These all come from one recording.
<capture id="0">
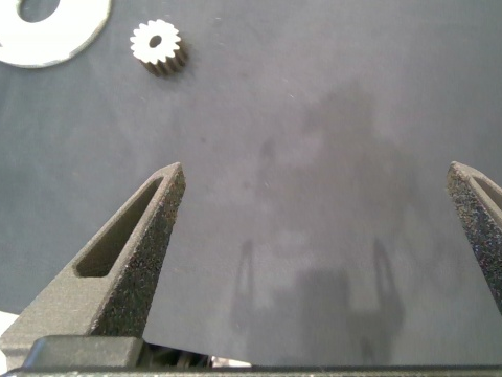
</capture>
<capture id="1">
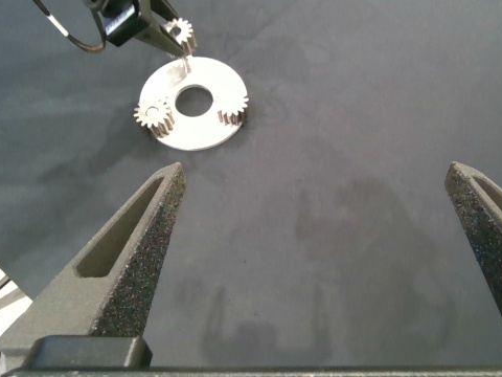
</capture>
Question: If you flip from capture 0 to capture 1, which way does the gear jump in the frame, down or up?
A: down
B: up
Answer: A

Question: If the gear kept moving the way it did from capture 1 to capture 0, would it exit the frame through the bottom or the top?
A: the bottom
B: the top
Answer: B

